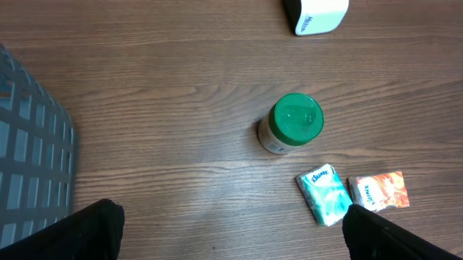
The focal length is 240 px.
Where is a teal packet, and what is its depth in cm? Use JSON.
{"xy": [325, 193], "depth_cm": 32.5}
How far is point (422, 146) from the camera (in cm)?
40.1
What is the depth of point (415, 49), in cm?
46.1
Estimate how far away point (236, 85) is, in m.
0.387
